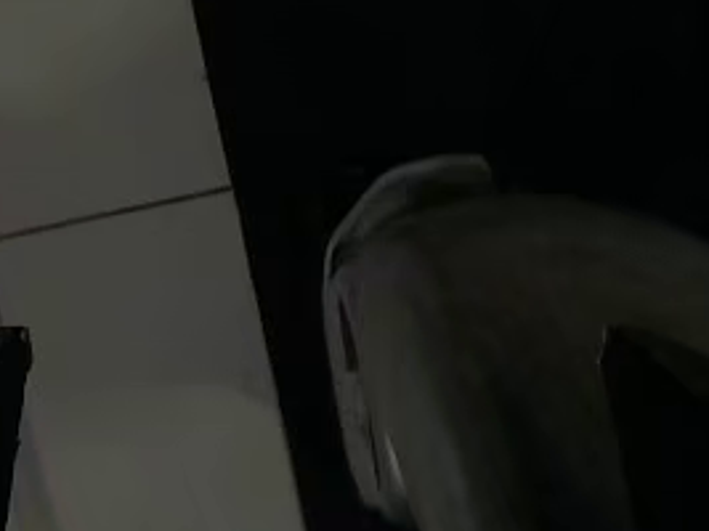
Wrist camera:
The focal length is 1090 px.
The actual distance between the point at (519, 481) and the point at (452, 402) is close to 0.020 metres.
Measured from the camera, the point at (452, 402) is 0.141 metres away.
The distance between the lens and the point at (519, 481) is 0.124 metres.
The point at (513, 388) has a depth from the camera of 0.137 metres.
The point at (487, 338) appears at a camera distance of 0.152 metres.
